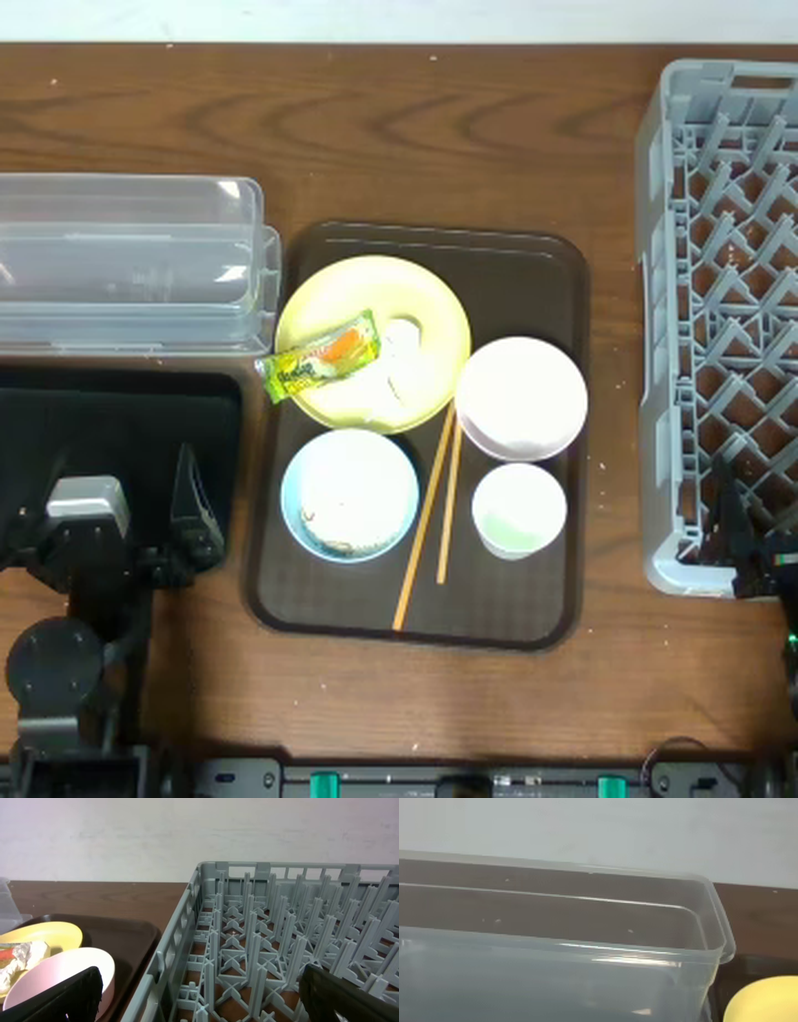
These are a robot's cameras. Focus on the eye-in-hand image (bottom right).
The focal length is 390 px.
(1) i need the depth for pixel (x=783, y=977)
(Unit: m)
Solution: Close to 0.358 meters.
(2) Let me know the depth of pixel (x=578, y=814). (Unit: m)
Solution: The depth is 0.573 meters.
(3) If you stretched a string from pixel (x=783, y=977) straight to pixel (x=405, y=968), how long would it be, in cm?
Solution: My estimate is 32.3 centimeters.
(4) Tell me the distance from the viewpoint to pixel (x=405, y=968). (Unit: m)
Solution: Depth: 0.290 meters.
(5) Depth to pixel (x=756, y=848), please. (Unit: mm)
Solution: Estimated at 575 millimeters.
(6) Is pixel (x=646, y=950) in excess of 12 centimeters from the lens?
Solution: Yep.
